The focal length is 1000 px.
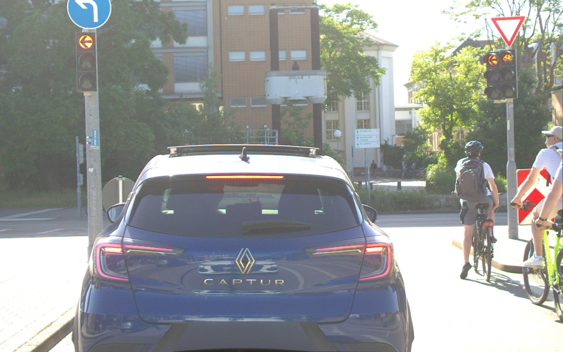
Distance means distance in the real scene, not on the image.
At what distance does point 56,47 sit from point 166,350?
47.7 m

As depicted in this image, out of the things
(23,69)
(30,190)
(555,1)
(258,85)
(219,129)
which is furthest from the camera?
(258,85)

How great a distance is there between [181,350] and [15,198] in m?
50.7

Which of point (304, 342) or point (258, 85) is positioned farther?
point (258, 85)

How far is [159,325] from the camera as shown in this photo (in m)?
4.82

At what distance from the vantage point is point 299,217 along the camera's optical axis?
16.2 ft

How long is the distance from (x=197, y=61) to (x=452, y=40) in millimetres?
20508

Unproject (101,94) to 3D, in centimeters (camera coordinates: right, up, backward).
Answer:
(-929, 407, -5252)

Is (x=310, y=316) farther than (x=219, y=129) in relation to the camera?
No

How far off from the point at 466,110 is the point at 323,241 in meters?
74.0

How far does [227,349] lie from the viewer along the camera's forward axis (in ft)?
16.1

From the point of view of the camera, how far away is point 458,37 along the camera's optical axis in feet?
229

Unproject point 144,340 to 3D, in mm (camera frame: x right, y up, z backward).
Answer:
(-652, -805, -4841)

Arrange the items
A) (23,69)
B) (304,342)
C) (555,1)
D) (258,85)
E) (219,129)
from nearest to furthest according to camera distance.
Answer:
(304,342)
(219,129)
(23,69)
(555,1)
(258,85)

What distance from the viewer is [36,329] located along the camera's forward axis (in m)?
8.42

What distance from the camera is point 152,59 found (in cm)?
5484

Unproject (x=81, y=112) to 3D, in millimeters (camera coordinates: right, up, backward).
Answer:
(-10128, 3044, -51345)

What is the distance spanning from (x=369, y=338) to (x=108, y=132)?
162 ft

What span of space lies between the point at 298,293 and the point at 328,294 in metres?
0.15

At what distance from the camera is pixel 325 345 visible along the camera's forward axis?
4.89 m

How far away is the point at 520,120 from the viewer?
38.7 m

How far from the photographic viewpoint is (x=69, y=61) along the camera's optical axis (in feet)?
169

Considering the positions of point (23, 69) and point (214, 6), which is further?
point (214, 6)
